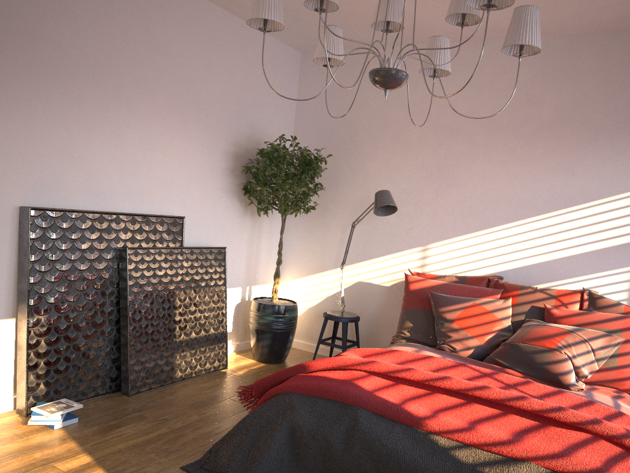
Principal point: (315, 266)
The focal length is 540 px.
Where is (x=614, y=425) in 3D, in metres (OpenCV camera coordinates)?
(1.28, 0.68, 2.33)

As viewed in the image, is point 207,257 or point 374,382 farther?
point 207,257

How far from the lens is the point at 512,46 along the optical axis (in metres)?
2.36

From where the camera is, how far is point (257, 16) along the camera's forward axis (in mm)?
2233

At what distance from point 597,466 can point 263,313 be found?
3.05 m

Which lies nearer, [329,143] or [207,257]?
[207,257]

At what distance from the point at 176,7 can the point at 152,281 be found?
1.99 m

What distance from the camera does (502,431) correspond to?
2.41m

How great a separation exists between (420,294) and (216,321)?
166 cm

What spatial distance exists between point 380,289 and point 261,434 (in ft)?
8.18

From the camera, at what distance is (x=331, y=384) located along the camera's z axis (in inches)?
110

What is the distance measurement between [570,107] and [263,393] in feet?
10.2

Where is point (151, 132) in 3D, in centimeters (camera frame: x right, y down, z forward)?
(-118, -97, 392)

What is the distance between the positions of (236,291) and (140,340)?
4.43ft

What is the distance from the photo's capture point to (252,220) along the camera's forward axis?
5.07m

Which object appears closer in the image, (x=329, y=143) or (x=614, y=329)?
(x=614, y=329)

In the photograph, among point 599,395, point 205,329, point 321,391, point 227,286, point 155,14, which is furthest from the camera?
point 227,286

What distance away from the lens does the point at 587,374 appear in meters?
3.28

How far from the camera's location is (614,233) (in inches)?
158

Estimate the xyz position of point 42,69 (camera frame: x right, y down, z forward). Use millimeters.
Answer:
(-1595, -1148, 3184)

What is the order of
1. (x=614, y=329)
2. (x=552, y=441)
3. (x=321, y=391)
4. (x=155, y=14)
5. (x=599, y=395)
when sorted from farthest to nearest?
(x=155, y=14) → (x=614, y=329) → (x=599, y=395) → (x=321, y=391) → (x=552, y=441)

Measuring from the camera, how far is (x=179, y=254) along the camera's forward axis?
411cm

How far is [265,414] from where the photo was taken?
281cm
